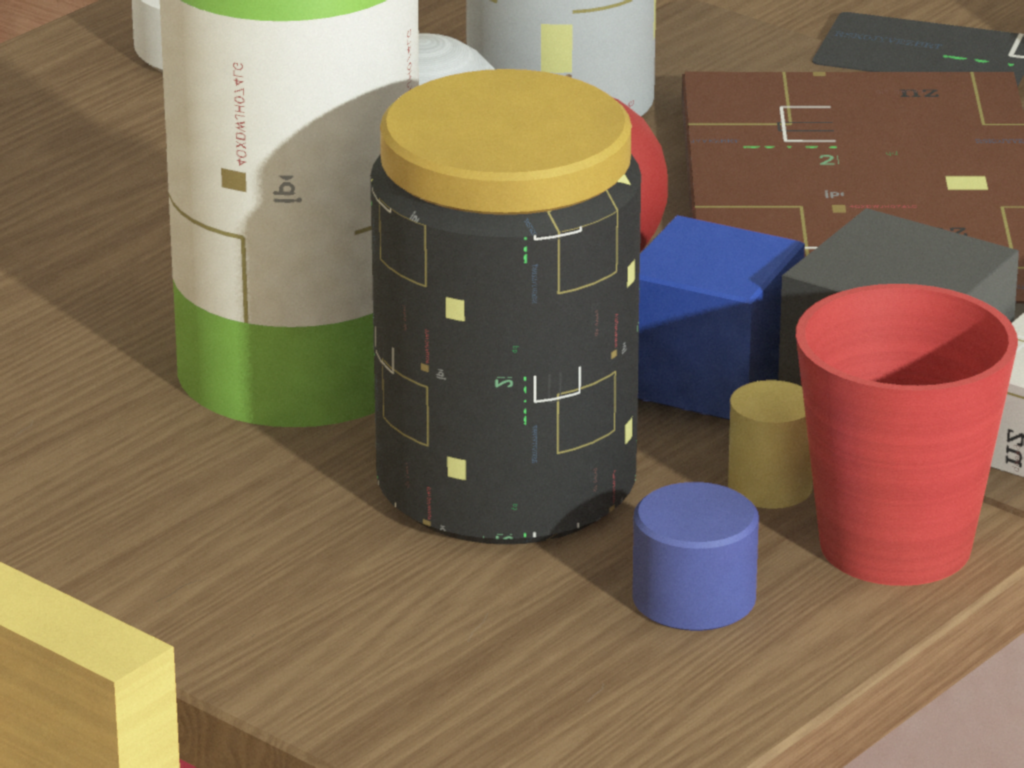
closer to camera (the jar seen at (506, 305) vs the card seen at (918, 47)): jar
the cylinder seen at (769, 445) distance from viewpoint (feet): 4.4
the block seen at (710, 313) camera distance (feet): 4.6
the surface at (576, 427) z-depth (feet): 4.3
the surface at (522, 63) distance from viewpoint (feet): 5.2
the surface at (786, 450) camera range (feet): 4.4
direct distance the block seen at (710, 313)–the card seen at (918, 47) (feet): 1.1
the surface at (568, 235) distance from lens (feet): 4.2
